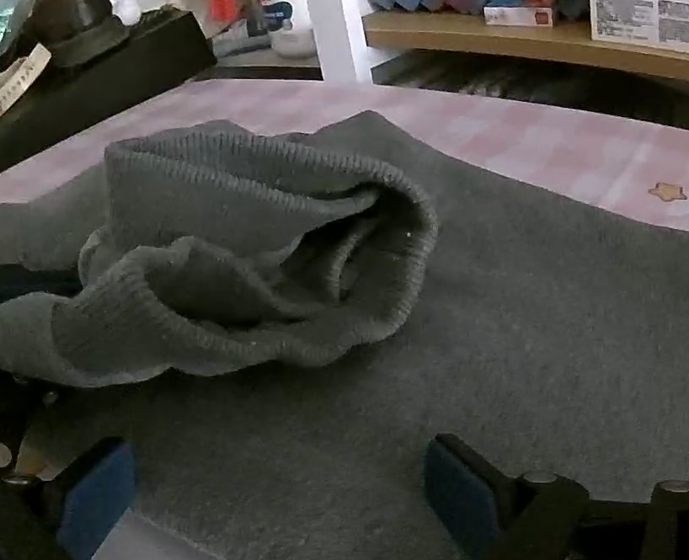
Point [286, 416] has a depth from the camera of 15.7 centimeters.
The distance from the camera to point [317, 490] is 13.8 centimeters.
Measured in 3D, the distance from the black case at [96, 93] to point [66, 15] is 8.9 centimeters.
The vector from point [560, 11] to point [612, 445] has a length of 38.9 centimeters.
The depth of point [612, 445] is 15.0 centimeters.
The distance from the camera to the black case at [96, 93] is 56.2 centimeters.
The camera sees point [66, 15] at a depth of 54.0 centimeters.
